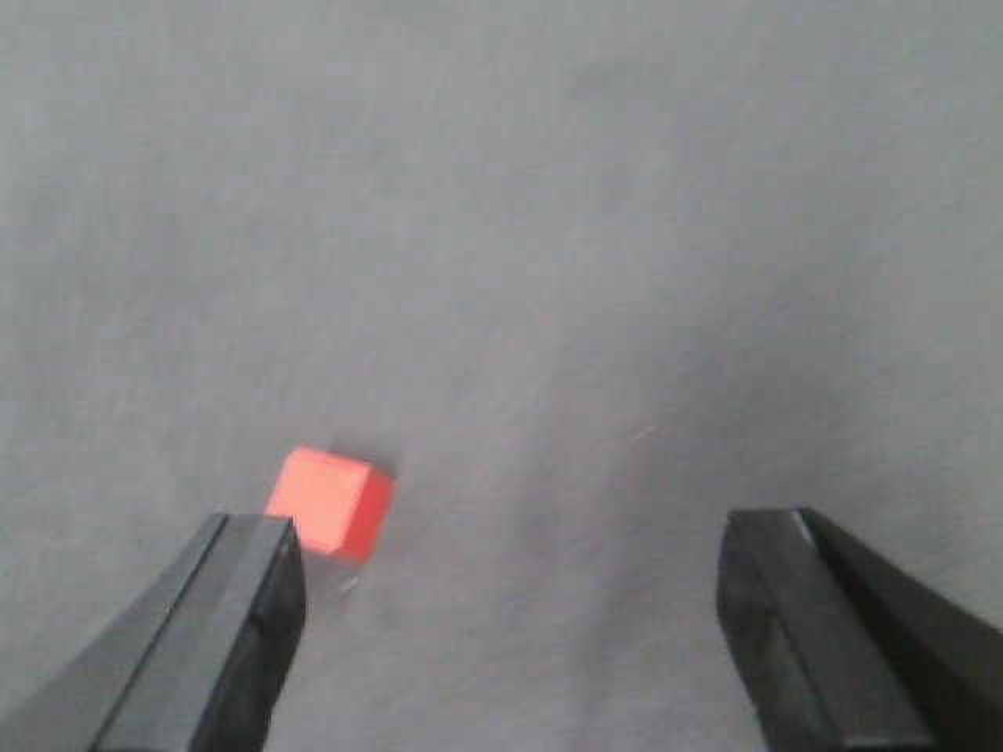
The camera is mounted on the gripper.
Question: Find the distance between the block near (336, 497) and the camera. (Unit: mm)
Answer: Around 307 mm.

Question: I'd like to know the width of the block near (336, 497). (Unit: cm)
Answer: Around 4.7 cm.

